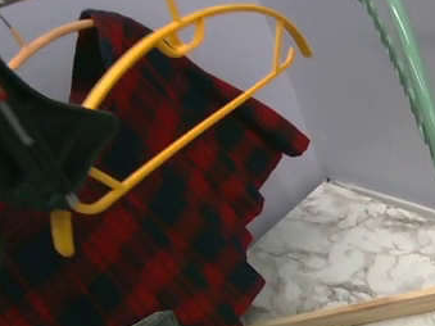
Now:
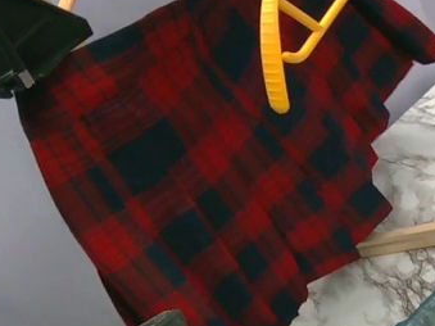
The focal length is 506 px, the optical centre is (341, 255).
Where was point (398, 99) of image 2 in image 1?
[284, 197]
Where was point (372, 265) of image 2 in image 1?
out of view
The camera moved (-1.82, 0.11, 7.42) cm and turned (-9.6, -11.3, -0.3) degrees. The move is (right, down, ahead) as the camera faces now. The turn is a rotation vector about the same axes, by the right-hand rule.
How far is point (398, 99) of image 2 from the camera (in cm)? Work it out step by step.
Same point in image 1: (284, 197)
Lens distortion: small
Without the rotation = (284, 197) rotated by (9.6, 11.3, 0.3) degrees = (385, 109)
Parallax in x = 385 − 398 = -13 px
Pixels from centre = 385 − 341 = 44 px
Depth = (focal length × move right − pixels from centre × move ahead) ÷ parallax = (506 × (-1.82) − 44 × 7.42) ÷ (-13) = (-920.92 − 326.48) ÷ (-13) = -1247.4 ÷ (-13) = 96.0 cm
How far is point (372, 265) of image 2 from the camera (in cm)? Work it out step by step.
Same point in image 1: out of view, so can't triangulate
Depth by eye ≈ 76.7 cm
